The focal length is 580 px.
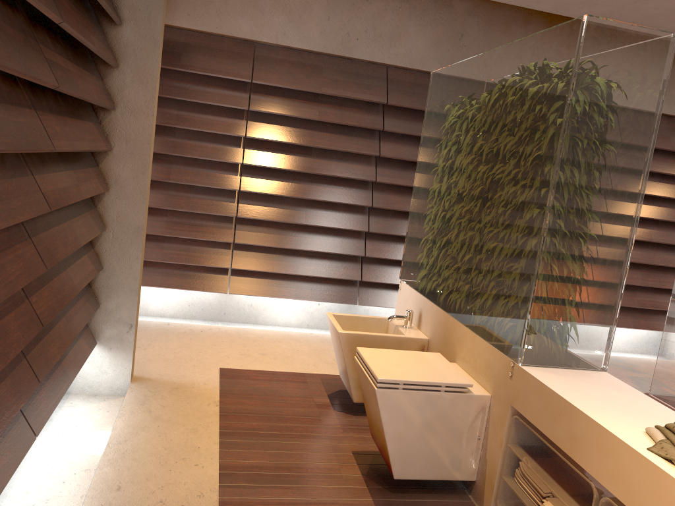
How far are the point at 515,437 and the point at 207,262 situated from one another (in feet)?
8.83

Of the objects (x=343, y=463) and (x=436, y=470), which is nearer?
(x=436, y=470)

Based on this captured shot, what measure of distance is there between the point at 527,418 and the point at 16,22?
1975mm

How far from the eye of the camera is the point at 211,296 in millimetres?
4421

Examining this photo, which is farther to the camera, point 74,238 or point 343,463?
point 343,463

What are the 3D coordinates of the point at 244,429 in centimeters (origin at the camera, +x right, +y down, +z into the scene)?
(-42, 79, 262)

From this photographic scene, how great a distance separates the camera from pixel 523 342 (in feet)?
6.77

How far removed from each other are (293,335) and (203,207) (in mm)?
1108

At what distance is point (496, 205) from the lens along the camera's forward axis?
7.77 ft

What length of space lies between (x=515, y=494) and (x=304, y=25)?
10.8 ft

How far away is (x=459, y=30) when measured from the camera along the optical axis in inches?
171

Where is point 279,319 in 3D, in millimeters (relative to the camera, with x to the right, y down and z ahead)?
(-454, 521, 4553)

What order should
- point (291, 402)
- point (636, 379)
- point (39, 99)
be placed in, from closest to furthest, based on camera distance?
point (39, 99)
point (291, 402)
point (636, 379)

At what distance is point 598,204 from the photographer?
2020 millimetres

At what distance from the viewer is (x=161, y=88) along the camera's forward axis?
3959mm

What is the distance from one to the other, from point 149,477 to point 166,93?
2668 mm

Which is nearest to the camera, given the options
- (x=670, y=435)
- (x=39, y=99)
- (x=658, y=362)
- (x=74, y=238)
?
(x=670, y=435)

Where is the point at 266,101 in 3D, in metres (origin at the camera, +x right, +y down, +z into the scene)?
(-0.50, -1.07, 4.12)

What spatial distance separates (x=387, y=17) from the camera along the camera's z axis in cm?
422

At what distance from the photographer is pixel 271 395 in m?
3.03

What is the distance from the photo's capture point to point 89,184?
2.43 m

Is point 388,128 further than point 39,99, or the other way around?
point 388,128

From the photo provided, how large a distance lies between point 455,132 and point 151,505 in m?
2.08
